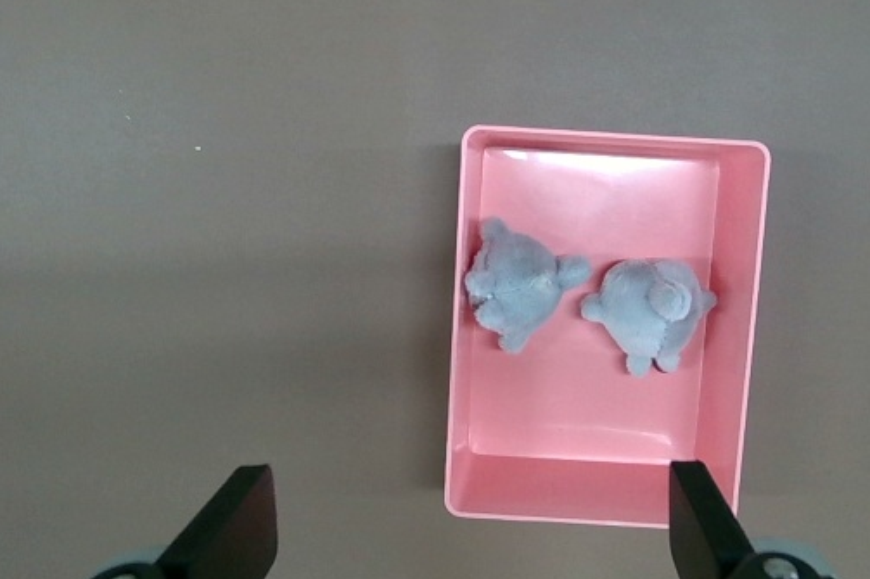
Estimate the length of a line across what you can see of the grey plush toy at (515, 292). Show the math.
Real size ~ 8.7 cm
Edge pixels: (497, 333), (539, 242)
Size in the image = sqrt((539 - 497)**2 + (333 - 242)**2) = 100 px
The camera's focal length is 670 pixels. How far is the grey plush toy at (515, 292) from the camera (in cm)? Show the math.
Distance from the camera = focal length * real size / size in the image = 670 * 8.7 / 100 = 58.3 cm
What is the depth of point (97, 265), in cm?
63.3
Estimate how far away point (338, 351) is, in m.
0.638
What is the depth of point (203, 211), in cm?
62.7
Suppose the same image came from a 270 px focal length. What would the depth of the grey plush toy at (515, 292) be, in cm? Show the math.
Distance from the camera = focal length * real size / size in the image = 270 * 8.7 / 100 = 23.5 cm
